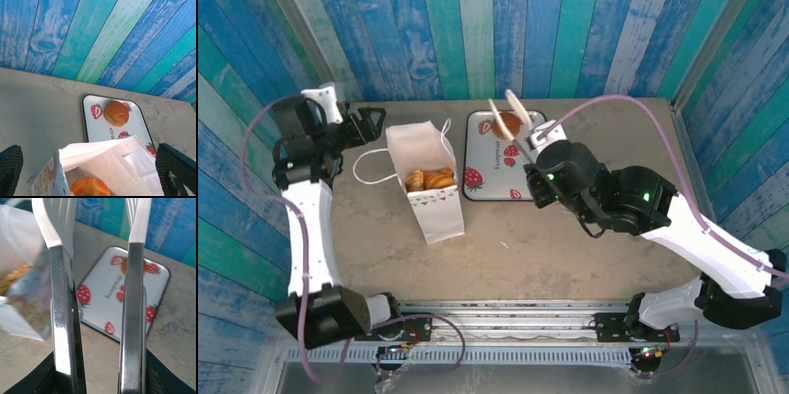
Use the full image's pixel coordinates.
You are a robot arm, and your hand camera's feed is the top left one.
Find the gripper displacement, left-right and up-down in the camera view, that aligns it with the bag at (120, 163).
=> That's 5.4 cm to the right and 15.1 cm down.
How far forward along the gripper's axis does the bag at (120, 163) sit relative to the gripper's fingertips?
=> I'd say 12.2 cm.
